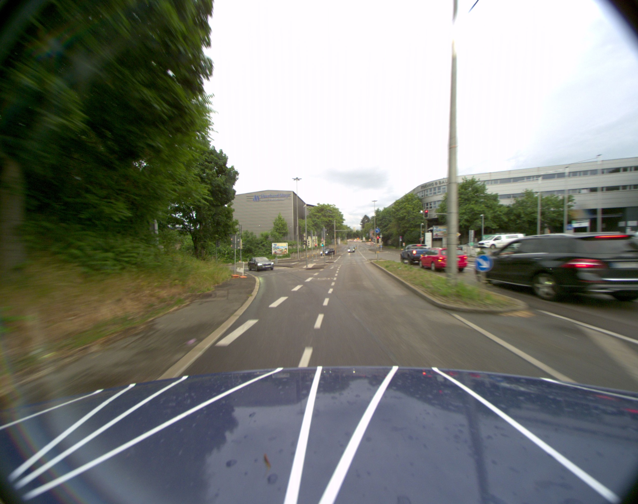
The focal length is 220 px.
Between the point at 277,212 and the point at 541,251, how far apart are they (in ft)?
185

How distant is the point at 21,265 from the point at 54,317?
50.2 inches

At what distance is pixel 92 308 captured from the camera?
4.85m

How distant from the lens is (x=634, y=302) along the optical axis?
5.54m

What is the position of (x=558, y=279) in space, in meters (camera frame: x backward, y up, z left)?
(-5.62, -0.62, -5.98)

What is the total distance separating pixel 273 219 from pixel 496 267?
56.8 m

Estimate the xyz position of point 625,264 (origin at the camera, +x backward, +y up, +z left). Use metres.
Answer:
(-4.93, -0.22, -6.73)

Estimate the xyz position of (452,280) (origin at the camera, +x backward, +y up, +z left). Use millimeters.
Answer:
(-7232, -853, -4260)

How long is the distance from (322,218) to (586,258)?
6156 centimetres

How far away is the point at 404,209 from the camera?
59.1 metres

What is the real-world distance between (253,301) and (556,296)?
8.77 meters

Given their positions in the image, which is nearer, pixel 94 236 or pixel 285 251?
pixel 94 236

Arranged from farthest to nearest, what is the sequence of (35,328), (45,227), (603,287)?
(45,227) > (603,287) > (35,328)

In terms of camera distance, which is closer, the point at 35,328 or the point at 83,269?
the point at 35,328

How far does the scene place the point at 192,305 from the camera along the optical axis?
754 cm

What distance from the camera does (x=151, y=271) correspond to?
723 cm

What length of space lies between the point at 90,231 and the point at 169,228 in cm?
1238

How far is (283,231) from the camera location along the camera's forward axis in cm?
5304

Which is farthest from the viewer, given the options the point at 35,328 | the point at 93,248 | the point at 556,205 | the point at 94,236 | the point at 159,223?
the point at 556,205

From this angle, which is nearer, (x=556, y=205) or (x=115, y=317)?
(x=115, y=317)

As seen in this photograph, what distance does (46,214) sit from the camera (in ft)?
21.6

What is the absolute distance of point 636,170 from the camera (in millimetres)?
43562

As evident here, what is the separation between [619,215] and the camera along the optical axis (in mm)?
45357
